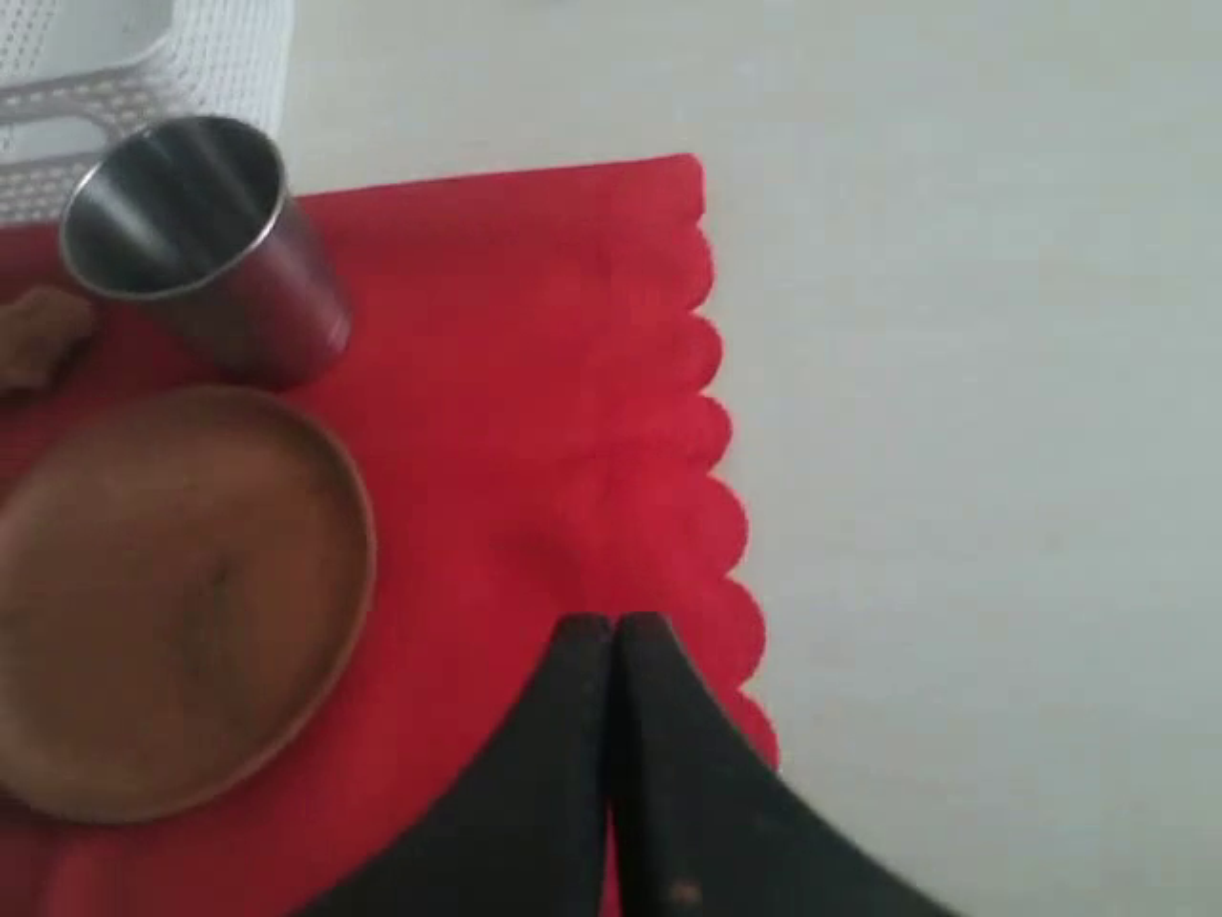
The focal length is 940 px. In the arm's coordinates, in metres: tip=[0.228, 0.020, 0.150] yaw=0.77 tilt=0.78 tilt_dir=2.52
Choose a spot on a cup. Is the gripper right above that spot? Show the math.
Cup: pixel (184, 228)
Going straight down, the gripper lands at: (702, 769)
Offset right in the picture ≈ -0.180 m
Offset up in the picture ≈ 0.185 m
Picture right, in the arm's axes = (cos(yaw), sin(yaw)) = (cos(0.77), sin(0.77)) = (0.718, 0.696)
Picture up, in the arm's axes = (-sin(yaw), cos(yaw)) = (-0.696, 0.718)
Move = offset right × picture right + offset up × picture up = -0.180 × (0.718, 0.696) + 0.185 × (-0.696, 0.718) = (-0.258, 0.008) m
New position = tip + move = (0.228, 0.020) + (-0.258, 0.008) = (-0.030, 0.028) m
Distance to move = √((-0.258)² + 0.008²) = 0.258 m
Lined up (within 0.02 m)? 0.258 ≥ 0.02, so no
